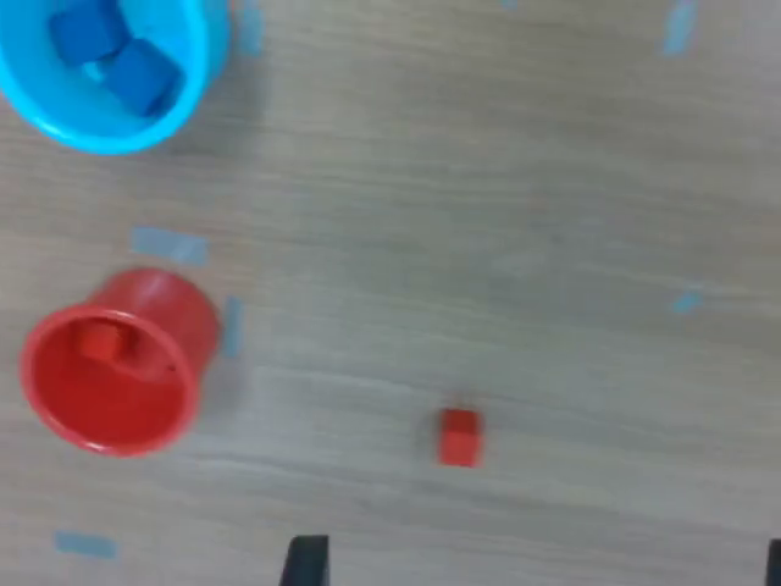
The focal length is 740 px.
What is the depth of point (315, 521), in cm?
53.4
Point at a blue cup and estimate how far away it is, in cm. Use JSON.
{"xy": [64, 100], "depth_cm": 35.7}
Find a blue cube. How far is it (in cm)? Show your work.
Location: (142, 76)
Opposite edges: (121, 100), (164, 54)
Apparent size = √((164 - 121)² + (100 - 54)²) = 63 px
Actual size ≈ 3.4 cm
Depth = focal length · actual size / apparent size = 740 · 3.4 / 63 = 39.9 cm
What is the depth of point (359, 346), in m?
0.468
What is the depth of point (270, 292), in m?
0.455
